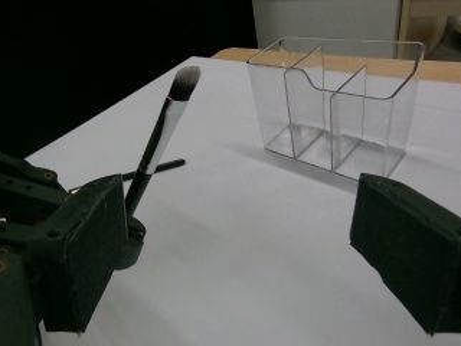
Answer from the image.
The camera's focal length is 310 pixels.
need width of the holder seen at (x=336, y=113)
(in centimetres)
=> Around 13.1 cm
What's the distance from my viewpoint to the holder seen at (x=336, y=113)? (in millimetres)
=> Around 248 mm
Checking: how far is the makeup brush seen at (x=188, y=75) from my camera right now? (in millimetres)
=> Around 111 mm
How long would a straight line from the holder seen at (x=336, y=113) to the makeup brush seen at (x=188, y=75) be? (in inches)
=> Around 6.9 in
